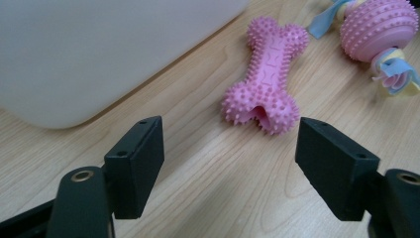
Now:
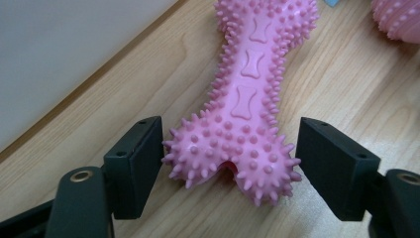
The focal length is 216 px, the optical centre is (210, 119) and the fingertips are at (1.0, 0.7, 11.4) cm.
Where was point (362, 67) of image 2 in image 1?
[335, 74]
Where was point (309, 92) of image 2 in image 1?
[303, 85]
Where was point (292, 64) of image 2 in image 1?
[293, 69]
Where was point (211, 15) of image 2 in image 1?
[241, 37]
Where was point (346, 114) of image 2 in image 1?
[325, 98]
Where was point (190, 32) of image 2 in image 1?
[229, 45]
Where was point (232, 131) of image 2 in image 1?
[262, 90]
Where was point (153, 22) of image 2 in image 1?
[208, 36]
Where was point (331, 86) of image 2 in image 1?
[316, 83]
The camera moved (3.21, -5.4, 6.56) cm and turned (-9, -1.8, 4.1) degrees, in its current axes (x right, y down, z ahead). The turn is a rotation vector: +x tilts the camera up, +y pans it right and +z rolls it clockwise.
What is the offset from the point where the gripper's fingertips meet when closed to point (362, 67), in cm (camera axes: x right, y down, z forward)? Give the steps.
Match in image 1: (335, 74)
Lens distortion: small
Corrected for the turn = (335, 74) rotated by (9, 1.8, -4.1) degrees = (346, 26)
Parallax in y = 26 − 67 = -41 px
Pixels from centre = 26 − 119 = -93 px
Depth = (focal length × move down − pixels from centre × move ahead) ÷ parallax = (216 × (-5.4) − (-93) × 6.56) ÷ (-41) = (-1166.4 − (-610.08)) ÷ (-41) = -556.32 ÷ (-41) = 13.6 cm
Right of the camera ≈ 9.7 cm
Down from the camera ≈ -3.3 cm
From the fingertips = (right, down, depth) − fingertips = (9.7, -3.3, 13.6) − (1.0, 0.7, 11.4) = (8.7, -4.0, 2.2) cm
If I closed now, would that point be between the fingertips? no
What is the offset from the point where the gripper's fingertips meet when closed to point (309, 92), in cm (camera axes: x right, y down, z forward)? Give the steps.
Match in image 1: (303, 85)
Lens distortion: small
Corrected for the turn = (303, 85) rotated by (9, 1.8, -4.1) degrees = (311, 41)
Parallax in y = 41 − 92 = -51 px
Pixels from centre = 41 − 119 = -78 px
Depth = (focal length × move down − pixels from centre × move ahead) ÷ parallax = (216 × (-5.4) − (-78) × 6.56) ÷ (-51) = (-1166.4 − (-511.68)) ÷ (-51) = -654.72 ÷ (-51) = 12.8 cm
Right of the camera = (x − centre x) × depth ÷ focal length = (309 − 210) × 12.8 ÷ 216 = 5.9 cm
Down from the camera = (y − centre y) × depth ÷ focal length = (92 − 119) × 12.8 ÷ 216 = -1.6 cm
From the fingertips = (right, down, depth) − fingertips = (5.9, -1.6, 12.8) − (1.0, 0.7, 11.4) = (4.9, -2.3, 1.4) cm
If I closed now, would that point be between the fingertips? no
